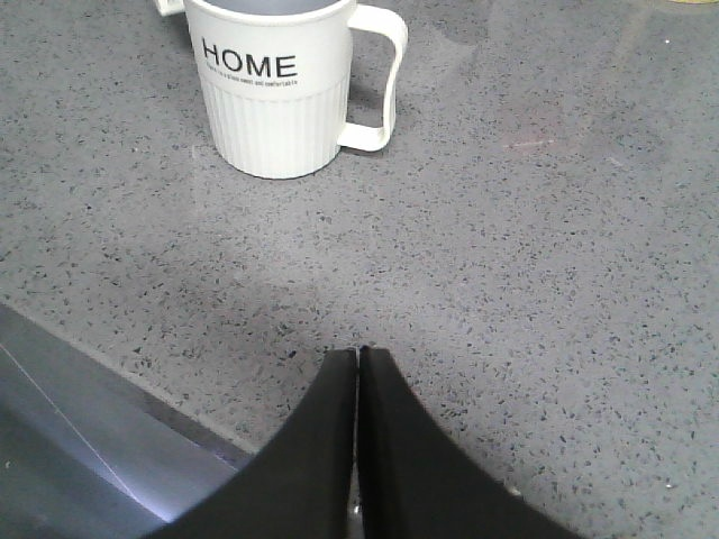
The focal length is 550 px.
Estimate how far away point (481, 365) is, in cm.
24.6
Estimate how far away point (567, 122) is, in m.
0.363
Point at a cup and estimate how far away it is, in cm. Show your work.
Position in the image: (273, 72)
Endpoints: (202, 89), (394, 89)
Size in the image = 394 - 202 = 192 px
Physical size ≈ 9.8 cm
Depth = focal length · physical size / size in the image = 550 · 9.8 / 192 = 28.1 cm
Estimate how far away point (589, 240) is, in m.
0.299
